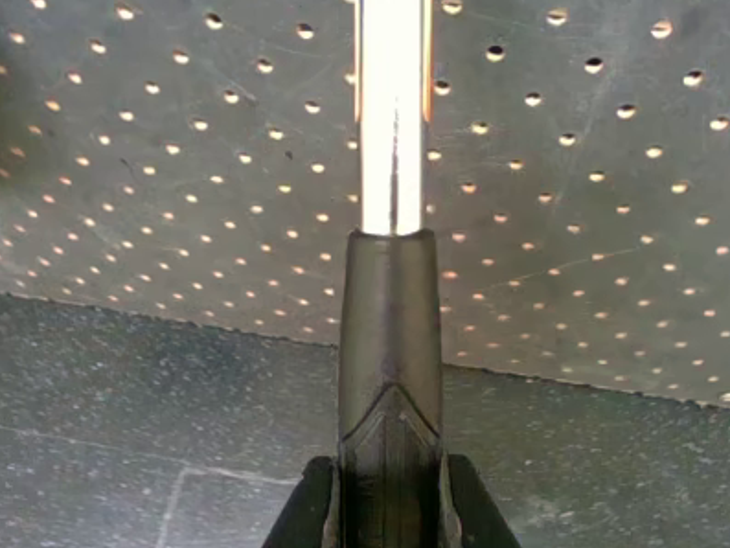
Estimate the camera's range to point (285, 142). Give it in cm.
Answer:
19.9 centimeters
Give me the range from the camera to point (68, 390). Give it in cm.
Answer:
31.0 centimeters
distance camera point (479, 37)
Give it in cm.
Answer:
15.5 centimeters
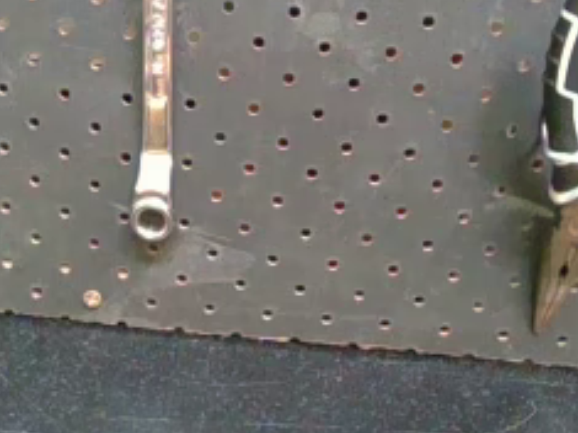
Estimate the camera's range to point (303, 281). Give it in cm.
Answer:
35.2 centimeters
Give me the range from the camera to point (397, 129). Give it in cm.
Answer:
32.8 centimeters
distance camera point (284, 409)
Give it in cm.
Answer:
32.5 centimeters
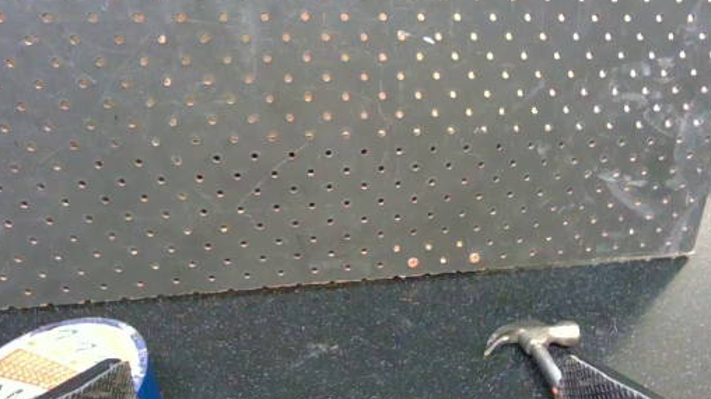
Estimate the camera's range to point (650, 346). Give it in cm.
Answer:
30.9 centimeters
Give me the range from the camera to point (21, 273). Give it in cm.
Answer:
31.4 centimeters
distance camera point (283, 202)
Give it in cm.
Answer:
32.9 centimeters
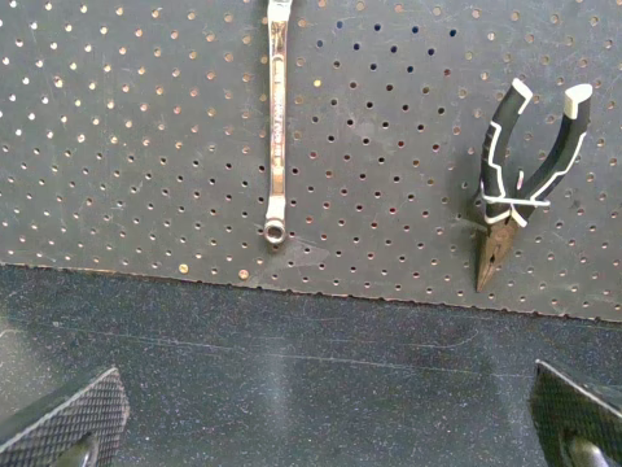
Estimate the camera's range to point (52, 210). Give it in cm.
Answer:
35.5 centimeters
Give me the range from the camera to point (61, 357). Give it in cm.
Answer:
29.0 centimeters
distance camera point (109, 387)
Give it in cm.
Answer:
9.5 centimeters
